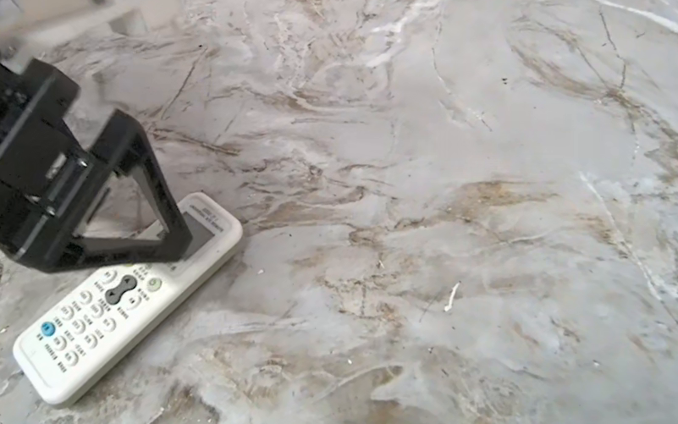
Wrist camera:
Where along the depth axis is pixel [264, 206], counting from the camera (metres)? Round it. Format: JSON
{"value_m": 0.37}
What is the depth value of the remote at [123, 308] (metres)? Round it. Format: JSON
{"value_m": 0.31}
If I drew a straight line from pixel [359, 223] to the remote at [123, 308], how long would it be (metres)? Round it. Format: JSON
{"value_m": 0.14}
Say whether pixel [543, 385] sits closer to the lens than pixel [388, 168] does. Format: JSON
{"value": true}
Can you tell how far pixel [241, 339] is from the camera (metres)? Round it. Format: JSON
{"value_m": 0.31}
What's the camera's distance to pixel [28, 81] (metres)? Round it. Format: JSON
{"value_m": 0.22}
please estimate depth for pixel [330, 212]
Report lengths in metres. Round it. Format: JSON
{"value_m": 0.36}
Estimate how far from the lens pixel [359, 223] is. Report lengths in metres. Round it. Format: JSON
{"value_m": 0.35}
